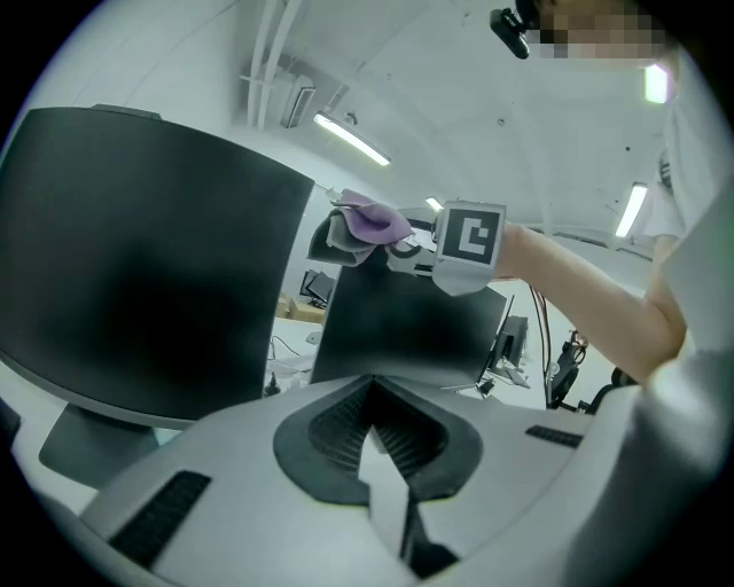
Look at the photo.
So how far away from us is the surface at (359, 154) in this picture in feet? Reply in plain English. It's roughly 8.8 ft from the lens.
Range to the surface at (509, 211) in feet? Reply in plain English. 10.3 ft.
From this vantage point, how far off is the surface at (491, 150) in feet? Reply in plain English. That's 6.4 ft.
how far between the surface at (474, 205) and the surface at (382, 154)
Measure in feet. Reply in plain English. They're about 8.9 ft apart.
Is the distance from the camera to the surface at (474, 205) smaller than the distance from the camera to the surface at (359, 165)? Yes.
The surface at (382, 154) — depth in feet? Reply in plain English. Somewhere near 6.8 ft.
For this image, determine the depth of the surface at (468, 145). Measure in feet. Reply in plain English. I'd say 6.7 ft.
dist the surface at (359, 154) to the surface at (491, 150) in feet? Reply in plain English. Best guess: 7.4 ft.
